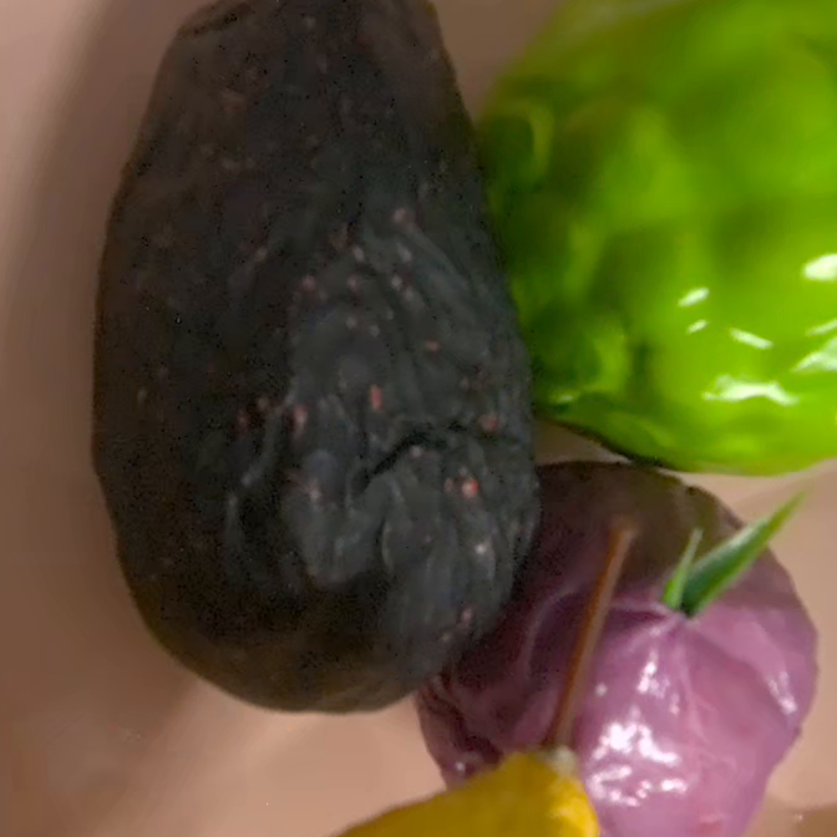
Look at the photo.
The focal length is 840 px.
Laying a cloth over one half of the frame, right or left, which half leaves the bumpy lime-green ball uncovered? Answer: Left
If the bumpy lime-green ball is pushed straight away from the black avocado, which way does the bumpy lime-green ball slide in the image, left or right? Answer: Right
